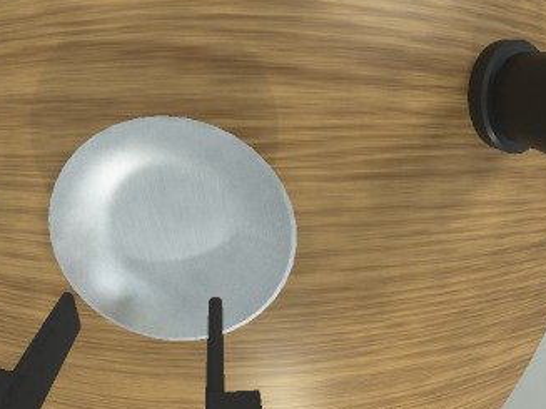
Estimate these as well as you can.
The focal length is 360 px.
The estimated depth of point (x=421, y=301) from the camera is 30.7 cm.
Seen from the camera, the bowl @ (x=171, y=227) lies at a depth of 24.6 cm.
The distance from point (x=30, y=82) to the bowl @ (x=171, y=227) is 14.5 cm.
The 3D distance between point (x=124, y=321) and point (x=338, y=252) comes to 16.7 cm.
